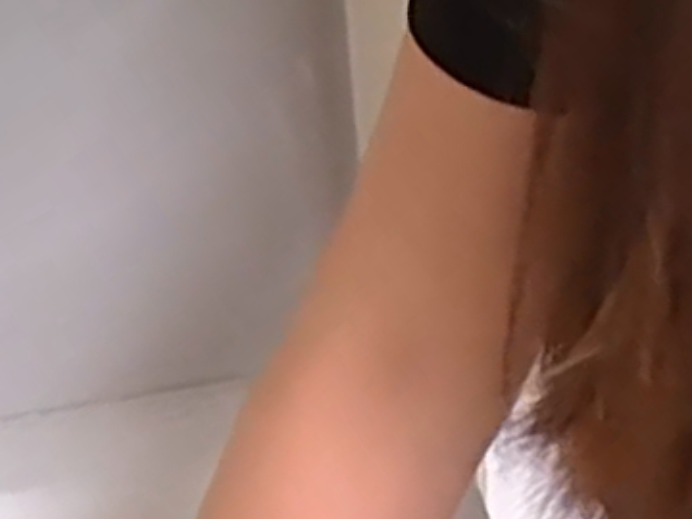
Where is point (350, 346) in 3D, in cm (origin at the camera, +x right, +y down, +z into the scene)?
(0.1, 2.8, 39.0)

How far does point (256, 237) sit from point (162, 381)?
0.327 feet

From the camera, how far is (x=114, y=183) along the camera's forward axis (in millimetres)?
560

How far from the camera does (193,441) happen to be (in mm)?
583

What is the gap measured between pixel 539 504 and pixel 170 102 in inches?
9.43

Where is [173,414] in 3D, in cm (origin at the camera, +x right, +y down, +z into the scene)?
(-8.7, 7.7, 60.4)

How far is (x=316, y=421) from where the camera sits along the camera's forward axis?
400 mm

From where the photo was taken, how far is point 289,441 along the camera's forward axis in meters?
0.403

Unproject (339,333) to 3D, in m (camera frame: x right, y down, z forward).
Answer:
(-0.003, 0.024, 0.390)

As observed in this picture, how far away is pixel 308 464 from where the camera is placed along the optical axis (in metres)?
0.404

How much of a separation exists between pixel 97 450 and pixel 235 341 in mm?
88

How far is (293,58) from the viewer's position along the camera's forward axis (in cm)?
53.9

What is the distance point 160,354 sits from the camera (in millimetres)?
602

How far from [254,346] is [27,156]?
0.147 meters

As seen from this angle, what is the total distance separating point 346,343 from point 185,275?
8.04 inches

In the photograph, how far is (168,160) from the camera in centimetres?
55.7

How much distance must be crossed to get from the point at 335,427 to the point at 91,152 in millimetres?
220

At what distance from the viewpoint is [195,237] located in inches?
22.45
